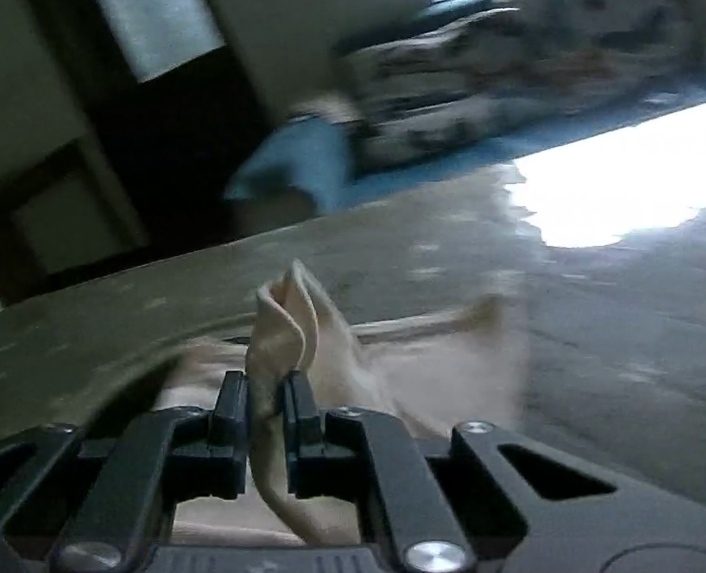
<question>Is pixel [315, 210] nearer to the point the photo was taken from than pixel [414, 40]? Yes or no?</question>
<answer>yes</answer>
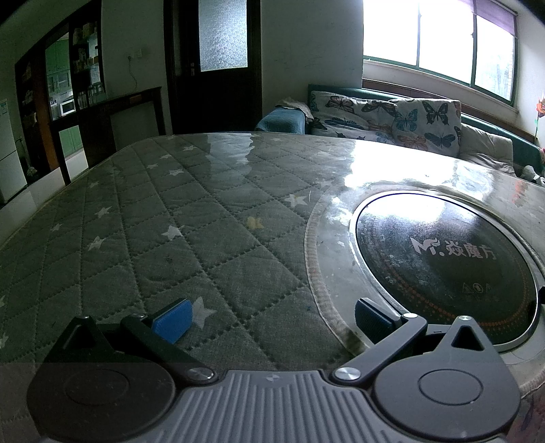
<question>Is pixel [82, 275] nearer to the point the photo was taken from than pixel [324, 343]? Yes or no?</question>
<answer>no</answer>
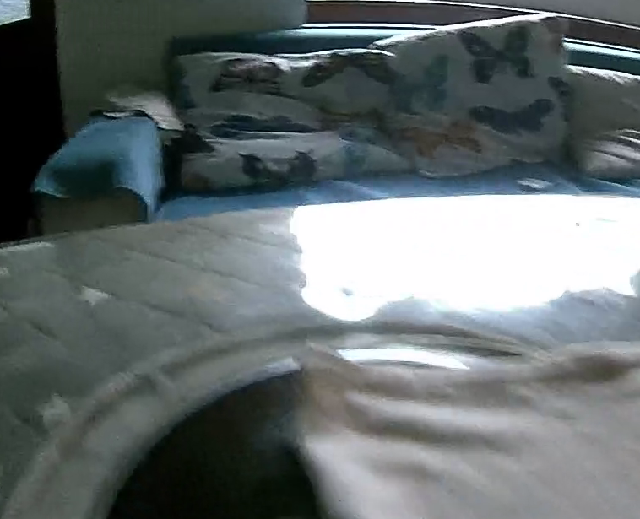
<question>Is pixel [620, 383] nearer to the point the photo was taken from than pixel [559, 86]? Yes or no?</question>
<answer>yes</answer>
